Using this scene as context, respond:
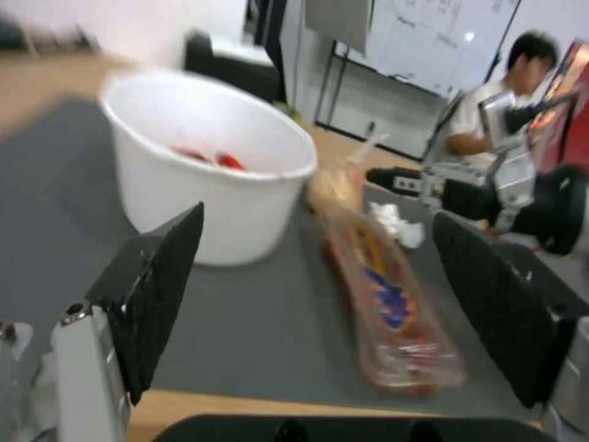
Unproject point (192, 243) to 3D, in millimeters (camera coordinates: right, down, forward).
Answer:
(-39, 7, 116)

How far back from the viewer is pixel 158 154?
0.776 feet

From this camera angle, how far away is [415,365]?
26.1 centimetres

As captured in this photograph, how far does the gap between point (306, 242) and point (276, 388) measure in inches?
6.93

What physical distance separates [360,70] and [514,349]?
3183 millimetres

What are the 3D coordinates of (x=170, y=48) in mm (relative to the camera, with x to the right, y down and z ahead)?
(-295, -312, 720)

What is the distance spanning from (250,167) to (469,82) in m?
3.460

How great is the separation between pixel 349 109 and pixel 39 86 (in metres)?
2.933

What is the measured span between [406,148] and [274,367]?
3472 millimetres

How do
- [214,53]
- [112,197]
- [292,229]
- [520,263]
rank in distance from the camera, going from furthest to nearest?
[214,53] > [292,229] > [112,197] > [520,263]

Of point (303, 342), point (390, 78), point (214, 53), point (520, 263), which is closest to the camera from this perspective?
point (520, 263)

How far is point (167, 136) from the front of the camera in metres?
0.399

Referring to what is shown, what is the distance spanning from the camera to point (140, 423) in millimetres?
186

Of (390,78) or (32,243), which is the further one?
(390,78)

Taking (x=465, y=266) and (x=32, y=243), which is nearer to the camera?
(x=465, y=266)

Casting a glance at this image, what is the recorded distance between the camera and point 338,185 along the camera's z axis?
1.412 ft

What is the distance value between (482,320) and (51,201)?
363 millimetres

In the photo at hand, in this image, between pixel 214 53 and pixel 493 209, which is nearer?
pixel 493 209

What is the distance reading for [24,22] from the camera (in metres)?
0.670

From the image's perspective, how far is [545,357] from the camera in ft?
0.237

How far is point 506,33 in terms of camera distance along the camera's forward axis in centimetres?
293.9

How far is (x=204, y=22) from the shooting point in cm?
71.4

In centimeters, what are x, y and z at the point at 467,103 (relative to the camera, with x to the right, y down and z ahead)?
(114.8, -57.1, 193.9)
